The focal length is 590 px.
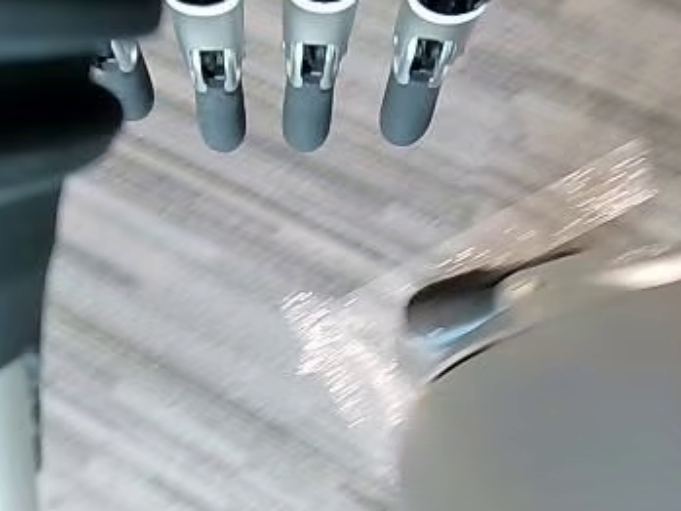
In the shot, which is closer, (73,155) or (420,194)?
(73,155)

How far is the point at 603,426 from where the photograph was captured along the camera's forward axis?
0.163 m

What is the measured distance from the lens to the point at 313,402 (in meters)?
0.643

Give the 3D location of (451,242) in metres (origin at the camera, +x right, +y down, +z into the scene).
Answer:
(0.113, -0.012, 0.630)

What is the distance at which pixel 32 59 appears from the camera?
5.4 cm

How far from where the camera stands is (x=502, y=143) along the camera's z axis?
63.0cm

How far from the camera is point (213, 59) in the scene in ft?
0.476

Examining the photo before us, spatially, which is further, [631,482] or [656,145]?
[656,145]

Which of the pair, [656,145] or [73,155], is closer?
[73,155]

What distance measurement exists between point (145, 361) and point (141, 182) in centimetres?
21.3

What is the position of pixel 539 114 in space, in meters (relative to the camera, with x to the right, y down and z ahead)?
(0.196, -0.141, 0.628)

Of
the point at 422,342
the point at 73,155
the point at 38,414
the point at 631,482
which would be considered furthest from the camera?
the point at 422,342

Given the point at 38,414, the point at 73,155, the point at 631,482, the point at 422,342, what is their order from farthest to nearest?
the point at 422,342
the point at 631,482
the point at 38,414
the point at 73,155

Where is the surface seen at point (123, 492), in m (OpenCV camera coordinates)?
(-0.259, 0.285, 0.669)

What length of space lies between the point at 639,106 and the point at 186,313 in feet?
1.682

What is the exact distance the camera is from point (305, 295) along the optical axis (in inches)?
25.40

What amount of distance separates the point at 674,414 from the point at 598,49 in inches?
21.92

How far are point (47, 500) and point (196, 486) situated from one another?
19.6 cm

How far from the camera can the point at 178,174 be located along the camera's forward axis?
0.668 m

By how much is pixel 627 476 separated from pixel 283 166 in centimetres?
54.2

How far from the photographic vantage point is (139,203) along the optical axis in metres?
0.674

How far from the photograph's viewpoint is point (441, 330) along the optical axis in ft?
1.841

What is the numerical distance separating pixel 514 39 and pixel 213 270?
396 mm
